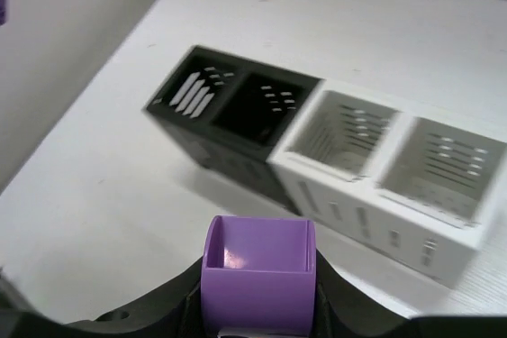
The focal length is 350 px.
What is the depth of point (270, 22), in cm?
60.6
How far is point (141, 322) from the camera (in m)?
0.07
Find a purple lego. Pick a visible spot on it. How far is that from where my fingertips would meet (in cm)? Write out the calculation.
Where the fingertips would meet: at (265, 252), depth ≈ 14.9 cm
Purple lego: at (258, 263), depth ≈ 11.4 cm
Forward = object depth - fingertip depth = 11.4 - 14.9 = -3.5 cm
Right of the fingertips ≈ -0.1 cm
Down from the fingertips ≈ 0.0 cm
Distance = √(forward² + right² + down²) = √((-3.5)² + (-0.1)² + 0.0²) = 3.5 cm
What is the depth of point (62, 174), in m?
0.62
